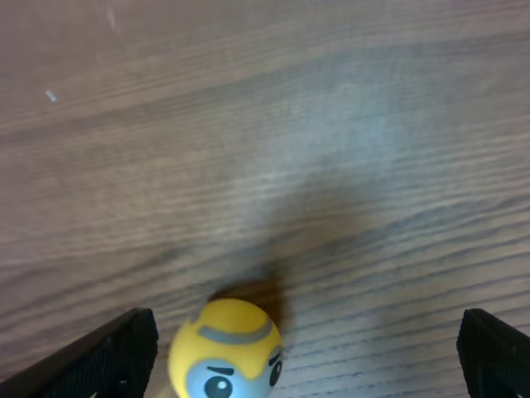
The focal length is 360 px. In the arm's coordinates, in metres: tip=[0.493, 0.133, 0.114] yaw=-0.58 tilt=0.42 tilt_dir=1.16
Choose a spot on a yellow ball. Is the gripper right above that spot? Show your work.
Yellow ball: at (224, 363)
Going straight down, the gripper lands at: (317, 254)
Offset right in the image ≈ -0.039 m
Offset up in the image ≈ -0.042 m
Image right, in the arm's axes = (cos(yaw), sin(yaw)) = (cos(-0.58), sin(-0.58)) = (0.836, -0.548)
Image up, in the arm's axes = (-sin(yaw), cos(yaw)) = (0.548, 0.836)
Move = offset right × image right + offset up × image up = -0.039 × (0.836, -0.548) + (-0.042) × (0.548, 0.836) = (-0.056, -0.014) m
Goal = tip + move = (0.493, 0.133) + (-0.056, -0.014) = (0.437, 0.119) m
Length of the move = √((-0.056)² + (-0.014)²) = 0.058 m
Lined up (within 0.02 m)? 0.058 ≥ 0.02, so no
